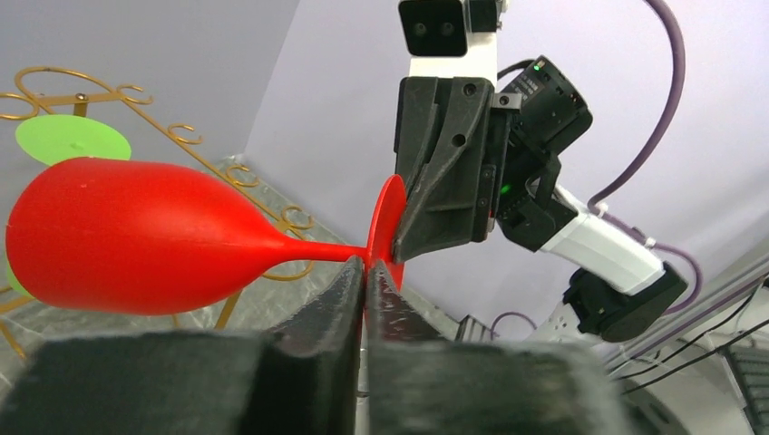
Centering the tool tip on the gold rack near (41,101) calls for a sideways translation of 30.5 cm left.
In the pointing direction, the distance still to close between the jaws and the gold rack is 21.9 cm.
